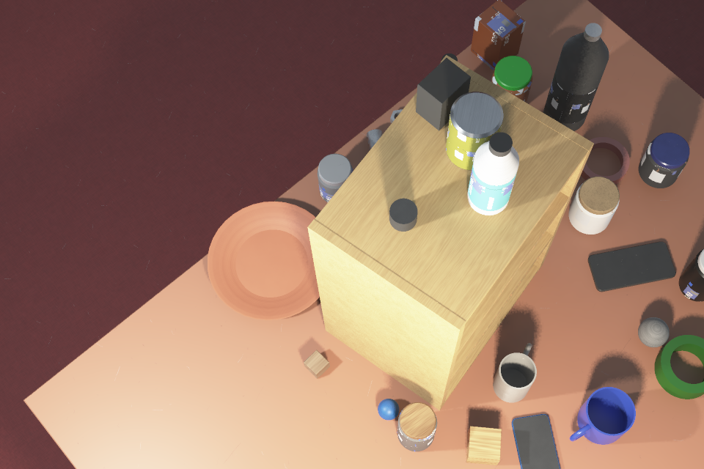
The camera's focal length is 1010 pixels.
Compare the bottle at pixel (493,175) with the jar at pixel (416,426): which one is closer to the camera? the bottle
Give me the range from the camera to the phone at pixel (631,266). about 2.0 metres
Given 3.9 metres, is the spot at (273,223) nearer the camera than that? yes
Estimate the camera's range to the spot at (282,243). about 2.0 metres
